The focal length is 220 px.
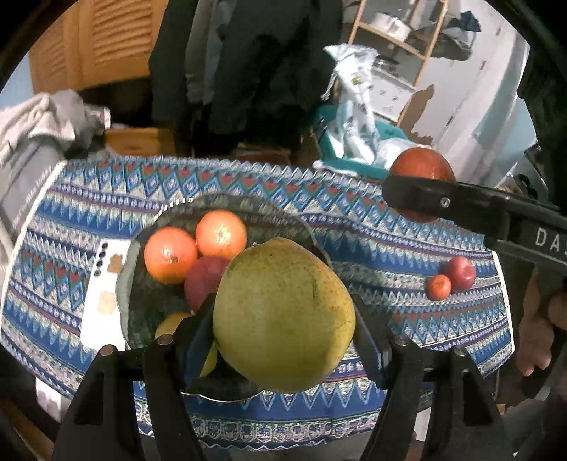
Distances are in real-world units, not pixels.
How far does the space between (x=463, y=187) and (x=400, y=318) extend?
0.28 meters

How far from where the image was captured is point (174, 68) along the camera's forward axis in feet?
1.16

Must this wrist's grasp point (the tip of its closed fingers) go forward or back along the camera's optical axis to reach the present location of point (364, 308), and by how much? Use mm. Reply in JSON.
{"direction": "back", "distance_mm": 35}

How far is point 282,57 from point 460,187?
1.795 feet

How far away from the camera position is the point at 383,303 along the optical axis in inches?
11.11

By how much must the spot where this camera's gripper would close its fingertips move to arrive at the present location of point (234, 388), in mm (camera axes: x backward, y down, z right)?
(-30, 101, -44)

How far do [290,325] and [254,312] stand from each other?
0.01 metres

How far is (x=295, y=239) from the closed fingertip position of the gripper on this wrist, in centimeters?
14.0

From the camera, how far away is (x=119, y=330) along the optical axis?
192 mm

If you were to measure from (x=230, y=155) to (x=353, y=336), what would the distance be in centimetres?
76.9

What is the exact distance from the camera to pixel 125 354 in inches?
2.41

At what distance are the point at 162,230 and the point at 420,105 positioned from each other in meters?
1.89

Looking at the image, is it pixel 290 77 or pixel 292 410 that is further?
pixel 290 77

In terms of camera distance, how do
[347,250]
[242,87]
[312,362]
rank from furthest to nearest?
[242,87], [347,250], [312,362]

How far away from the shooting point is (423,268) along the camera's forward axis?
348mm

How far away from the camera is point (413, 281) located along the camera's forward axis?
0.33 m

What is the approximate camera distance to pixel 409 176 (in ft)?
0.31

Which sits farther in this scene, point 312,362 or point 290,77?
point 290,77

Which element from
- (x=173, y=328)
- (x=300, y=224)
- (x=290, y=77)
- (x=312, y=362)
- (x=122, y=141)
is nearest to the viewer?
(x=312, y=362)

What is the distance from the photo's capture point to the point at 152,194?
0.976 feet

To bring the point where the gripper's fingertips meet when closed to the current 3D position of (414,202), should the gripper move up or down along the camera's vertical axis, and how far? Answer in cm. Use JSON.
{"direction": "up", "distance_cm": 5.3}

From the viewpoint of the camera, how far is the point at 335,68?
362mm

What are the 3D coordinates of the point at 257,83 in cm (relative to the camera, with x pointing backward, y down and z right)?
(-42.5, -37.5, -5.9)

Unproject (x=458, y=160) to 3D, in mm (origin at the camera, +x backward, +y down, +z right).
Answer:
(-1281, -660, 1469)

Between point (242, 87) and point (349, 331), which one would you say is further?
point (242, 87)

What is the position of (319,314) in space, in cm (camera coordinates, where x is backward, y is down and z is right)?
(-7.6, 2.8, 1.4)

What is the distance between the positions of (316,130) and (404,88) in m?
0.40
